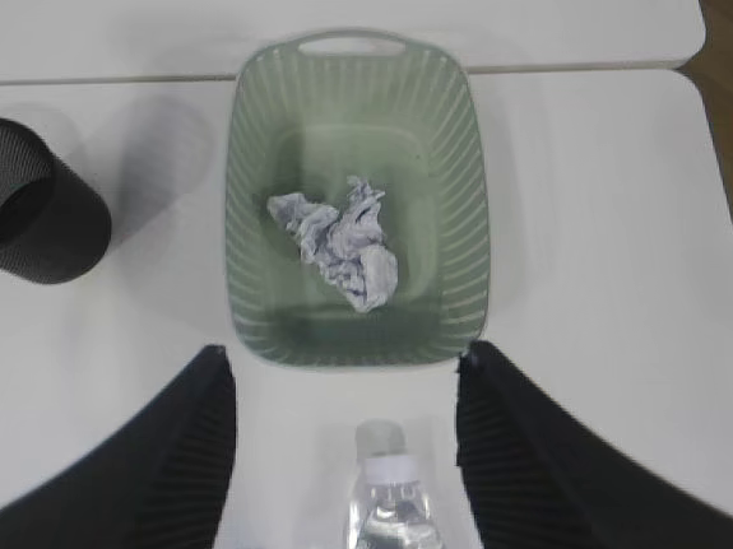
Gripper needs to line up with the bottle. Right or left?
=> right
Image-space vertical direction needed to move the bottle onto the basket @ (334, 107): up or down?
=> up
